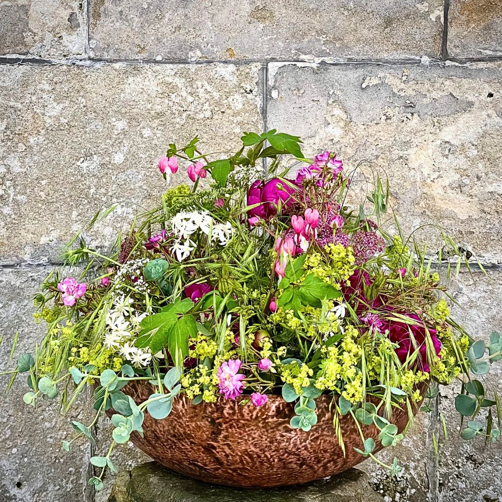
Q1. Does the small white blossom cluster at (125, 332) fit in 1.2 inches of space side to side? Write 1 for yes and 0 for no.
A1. 0

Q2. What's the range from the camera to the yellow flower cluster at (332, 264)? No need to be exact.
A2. 42 inches

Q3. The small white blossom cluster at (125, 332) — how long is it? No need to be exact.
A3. 3 inches

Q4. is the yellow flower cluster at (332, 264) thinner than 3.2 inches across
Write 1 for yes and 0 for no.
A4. 1

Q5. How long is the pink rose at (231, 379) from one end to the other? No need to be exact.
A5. 2 inches

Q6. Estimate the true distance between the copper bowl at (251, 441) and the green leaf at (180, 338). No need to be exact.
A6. 6 inches

